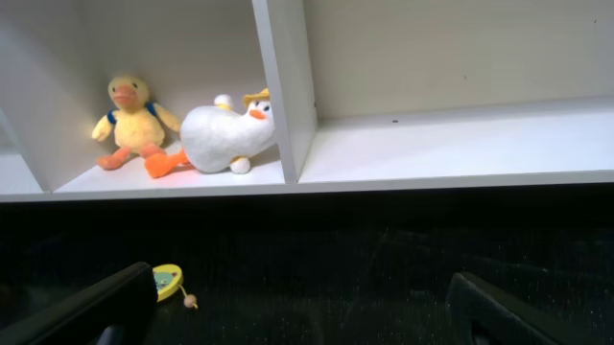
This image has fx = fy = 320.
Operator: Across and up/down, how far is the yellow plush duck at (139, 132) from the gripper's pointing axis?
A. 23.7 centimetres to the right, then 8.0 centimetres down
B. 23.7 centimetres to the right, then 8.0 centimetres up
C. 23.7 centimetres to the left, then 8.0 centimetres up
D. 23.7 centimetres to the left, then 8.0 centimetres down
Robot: D.
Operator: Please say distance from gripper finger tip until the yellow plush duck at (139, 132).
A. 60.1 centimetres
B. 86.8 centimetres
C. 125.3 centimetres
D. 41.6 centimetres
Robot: D.
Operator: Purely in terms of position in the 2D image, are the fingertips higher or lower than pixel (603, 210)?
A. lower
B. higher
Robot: A.
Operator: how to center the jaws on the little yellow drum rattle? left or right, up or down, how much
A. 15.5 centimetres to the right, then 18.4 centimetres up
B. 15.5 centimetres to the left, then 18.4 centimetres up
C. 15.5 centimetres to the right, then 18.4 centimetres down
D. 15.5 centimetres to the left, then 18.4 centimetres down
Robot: D.
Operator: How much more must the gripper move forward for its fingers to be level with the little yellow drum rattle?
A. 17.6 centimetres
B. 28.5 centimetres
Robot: A.
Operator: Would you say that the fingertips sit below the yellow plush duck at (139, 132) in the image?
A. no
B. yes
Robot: B.
